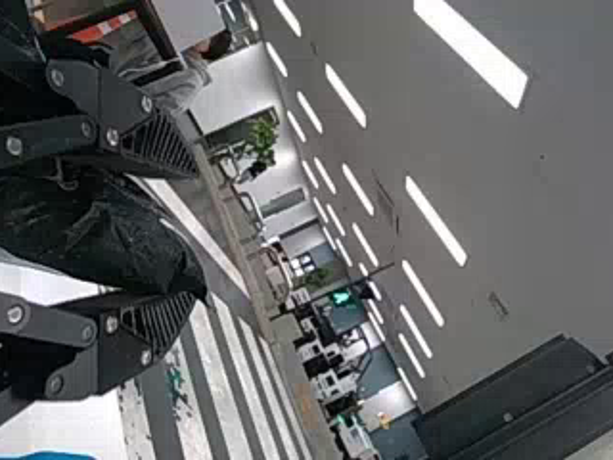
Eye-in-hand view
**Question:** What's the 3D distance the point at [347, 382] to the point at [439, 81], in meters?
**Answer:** 7.58 m

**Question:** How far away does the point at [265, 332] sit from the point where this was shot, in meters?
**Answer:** 6.70 m

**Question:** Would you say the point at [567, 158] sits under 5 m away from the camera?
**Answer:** yep

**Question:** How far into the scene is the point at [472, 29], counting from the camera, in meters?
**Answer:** 2.63 m

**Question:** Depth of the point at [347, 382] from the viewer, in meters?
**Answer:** 9.39 m

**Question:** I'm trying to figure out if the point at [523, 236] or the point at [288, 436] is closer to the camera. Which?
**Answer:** the point at [523, 236]

